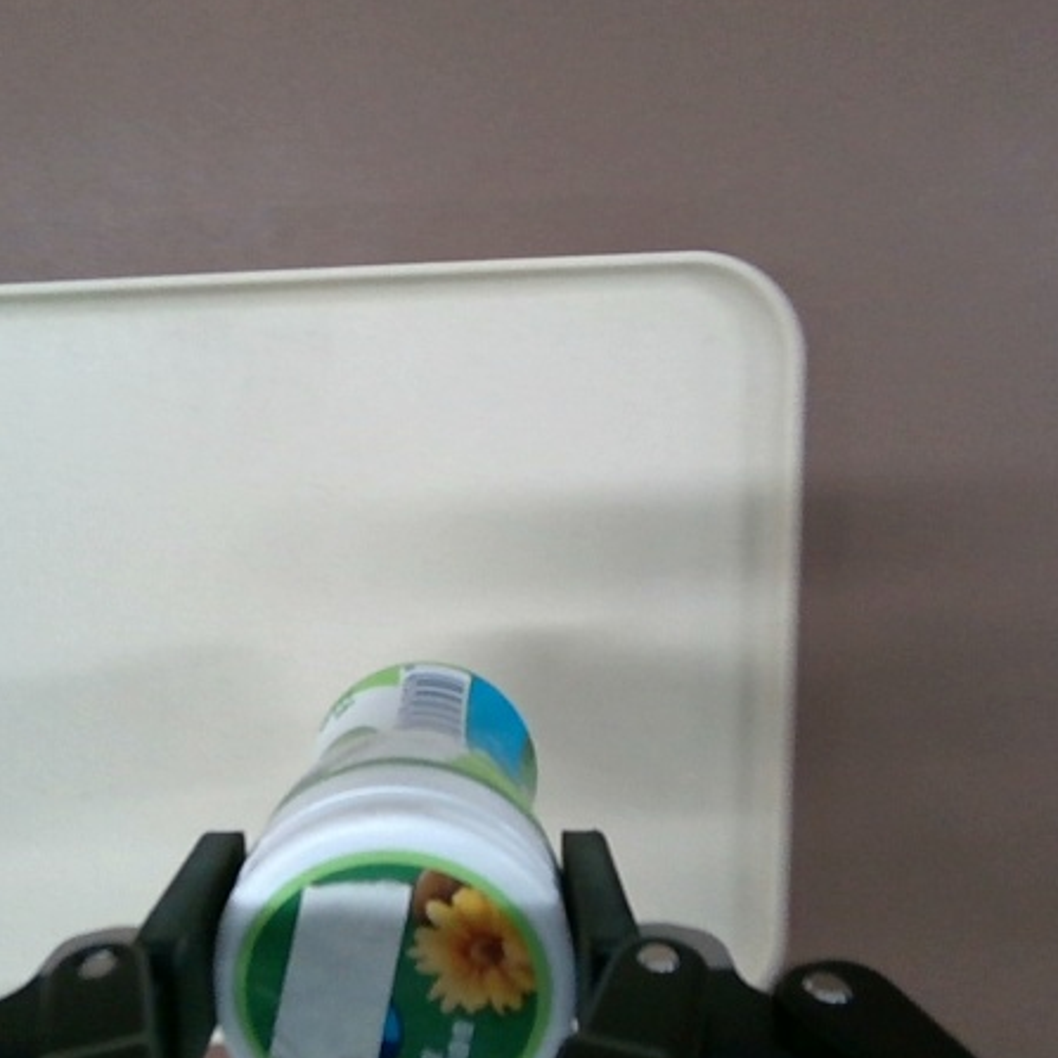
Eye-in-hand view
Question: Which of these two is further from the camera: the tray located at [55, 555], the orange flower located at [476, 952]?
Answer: The tray is deeper.

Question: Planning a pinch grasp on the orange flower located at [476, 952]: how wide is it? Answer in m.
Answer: Best guess: 0.014 metres.

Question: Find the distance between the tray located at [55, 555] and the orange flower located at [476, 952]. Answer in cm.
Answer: Just about 23.0 centimetres.

